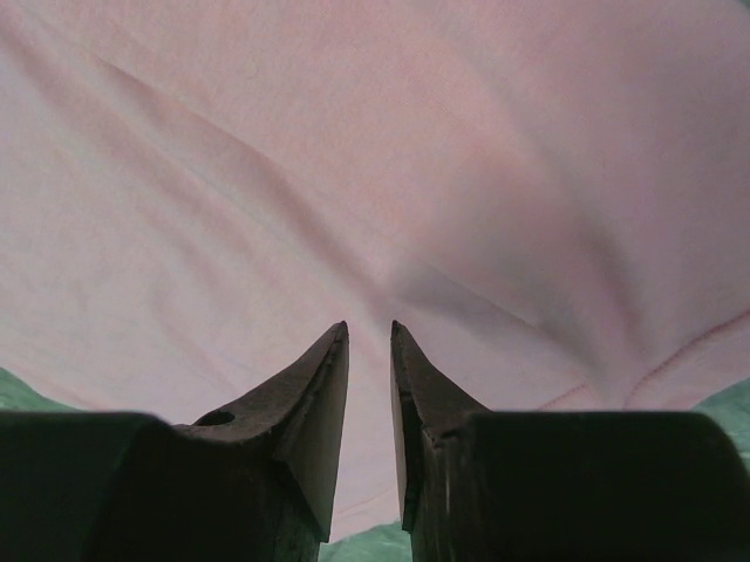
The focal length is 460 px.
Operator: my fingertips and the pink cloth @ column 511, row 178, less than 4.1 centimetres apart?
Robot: No.
